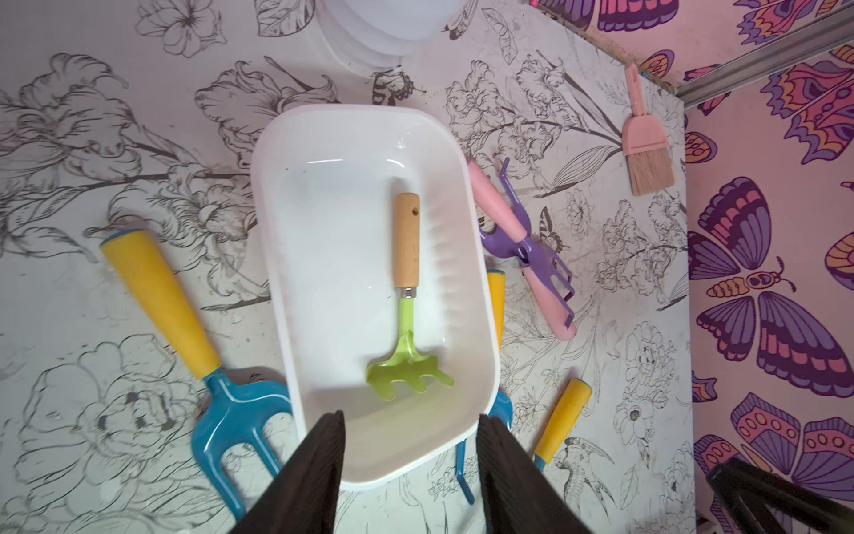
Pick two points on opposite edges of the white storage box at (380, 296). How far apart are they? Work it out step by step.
Physical size ≈ 24.5 cm
Edges: (347, 105), (410, 468)
Size in pixels = √((410 − 347)² + (468 − 105)²) = 368 px
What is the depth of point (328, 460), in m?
0.075
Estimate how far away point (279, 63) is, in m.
0.252
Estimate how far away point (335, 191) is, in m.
0.263
